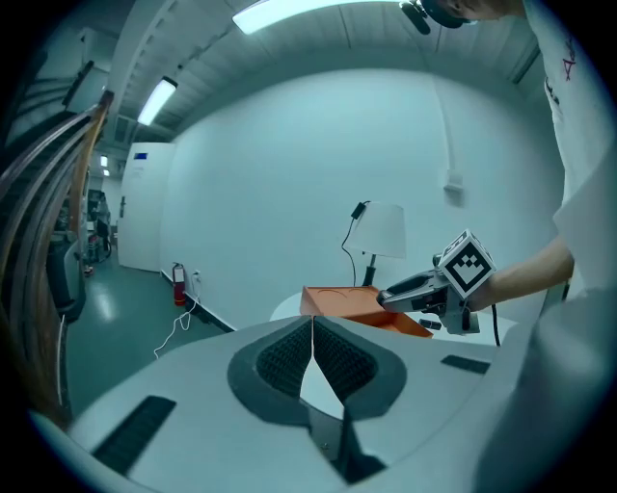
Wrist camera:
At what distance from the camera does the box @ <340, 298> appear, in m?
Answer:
0.37 m
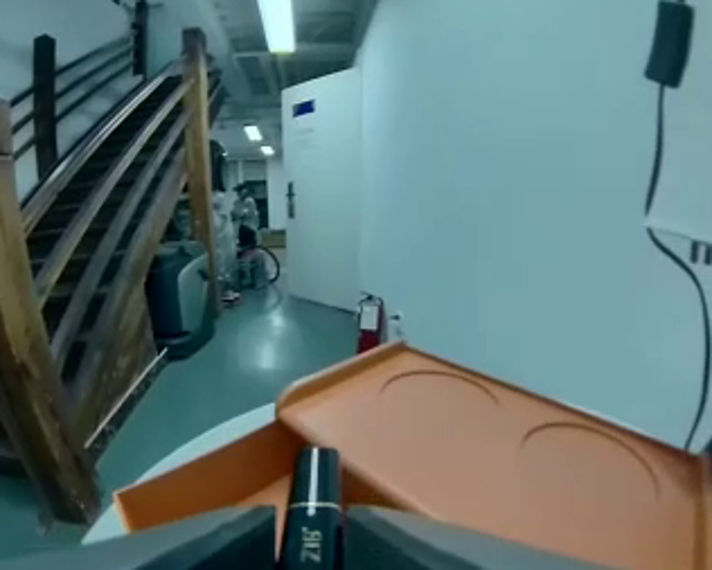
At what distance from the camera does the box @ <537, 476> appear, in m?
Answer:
0.15 m
